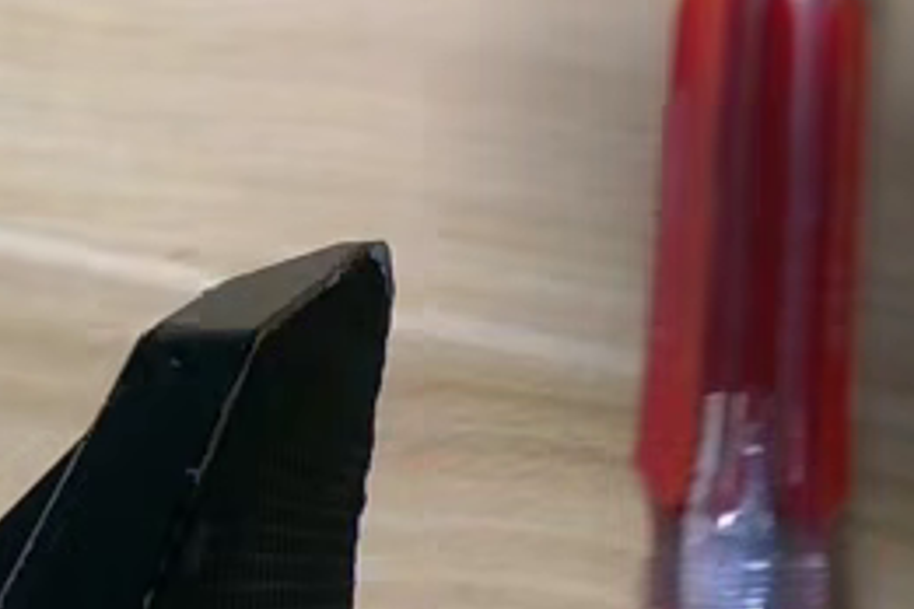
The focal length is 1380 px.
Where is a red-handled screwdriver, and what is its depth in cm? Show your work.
Pixel: (740, 341)
Endpoints: (640, 465), (849, 481)
Size in pixels = √((849 − 640)² + (481 − 465)²) = 210 px
Physical size ≈ 2.3 cm
Depth = focal length × physical size / size in pixels = 1380 × 2.3 / 210 = 15.1 cm
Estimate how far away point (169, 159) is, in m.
0.176
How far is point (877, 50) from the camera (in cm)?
18.2
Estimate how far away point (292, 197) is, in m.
0.174
